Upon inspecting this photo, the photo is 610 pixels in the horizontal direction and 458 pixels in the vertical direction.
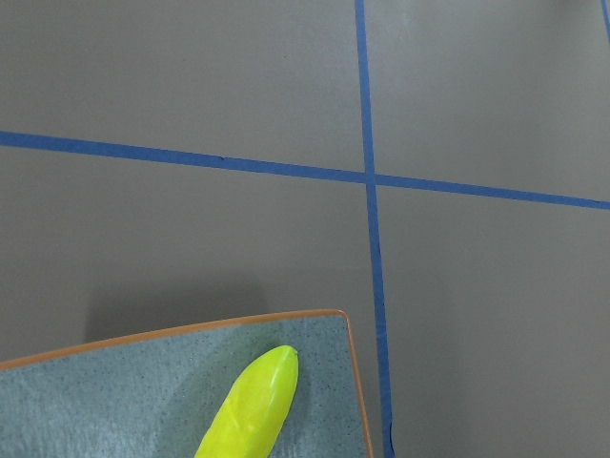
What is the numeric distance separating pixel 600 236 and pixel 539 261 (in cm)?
11.0

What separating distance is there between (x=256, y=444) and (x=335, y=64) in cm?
32.4

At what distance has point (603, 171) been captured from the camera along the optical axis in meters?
0.536

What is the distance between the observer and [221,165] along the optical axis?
0.348m

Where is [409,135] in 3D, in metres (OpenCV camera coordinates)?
(0.101, -0.093, 0.428)

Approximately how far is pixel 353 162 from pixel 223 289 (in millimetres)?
162

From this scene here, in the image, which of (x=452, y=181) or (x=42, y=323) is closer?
(x=42, y=323)

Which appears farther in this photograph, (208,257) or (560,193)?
(560,193)

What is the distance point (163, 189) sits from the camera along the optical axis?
0.327 metres

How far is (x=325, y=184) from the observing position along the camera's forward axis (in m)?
0.381

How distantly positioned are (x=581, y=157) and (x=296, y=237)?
1.261 feet

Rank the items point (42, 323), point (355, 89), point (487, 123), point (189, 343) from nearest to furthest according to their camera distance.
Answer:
point (189, 343) < point (42, 323) < point (355, 89) < point (487, 123)

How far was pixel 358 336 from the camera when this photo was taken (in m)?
0.366

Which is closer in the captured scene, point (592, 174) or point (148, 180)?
point (148, 180)

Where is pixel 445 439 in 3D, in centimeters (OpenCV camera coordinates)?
(12.1, 17.9, 37.9)

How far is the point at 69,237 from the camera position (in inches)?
11.69

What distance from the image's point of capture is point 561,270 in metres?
0.474

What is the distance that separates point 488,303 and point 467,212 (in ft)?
0.298

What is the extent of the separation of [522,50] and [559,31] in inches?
3.23

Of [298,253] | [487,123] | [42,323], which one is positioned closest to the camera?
[42,323]

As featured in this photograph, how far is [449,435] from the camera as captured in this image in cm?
38.1

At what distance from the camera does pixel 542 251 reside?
468 mm

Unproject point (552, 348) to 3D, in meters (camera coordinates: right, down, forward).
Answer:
(0.251, 0.119, 0.447)
